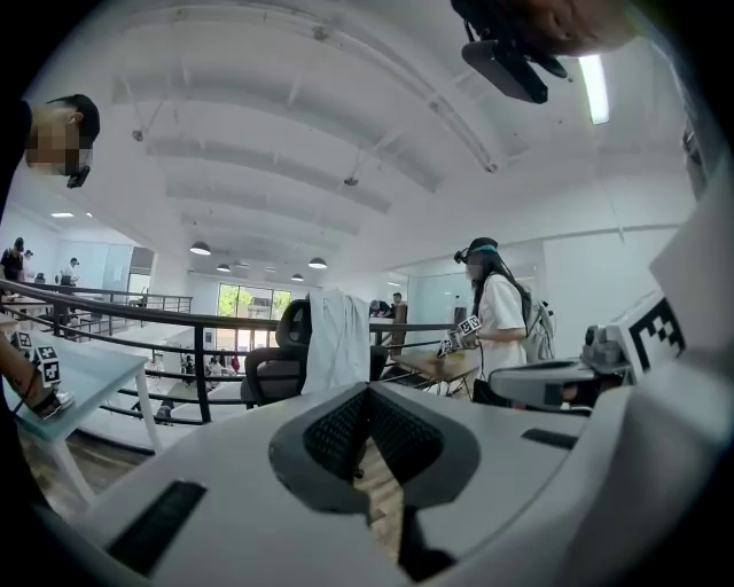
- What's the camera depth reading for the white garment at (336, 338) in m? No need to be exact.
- Approximately 0.4 metres
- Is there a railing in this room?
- Yes, a dark railing runs across the room.
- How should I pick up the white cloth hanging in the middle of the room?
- Pinch a fold and lift gently.
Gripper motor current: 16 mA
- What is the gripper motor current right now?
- 16 mA
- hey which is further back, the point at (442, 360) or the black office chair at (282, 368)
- The point at (442, 360)
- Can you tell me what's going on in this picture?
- Seen through a fisheye lens above a gripper's jaws, several people, some wearing head-mounted devices, are in a bright white room with tables, a railing and a chair with white cloth on it.
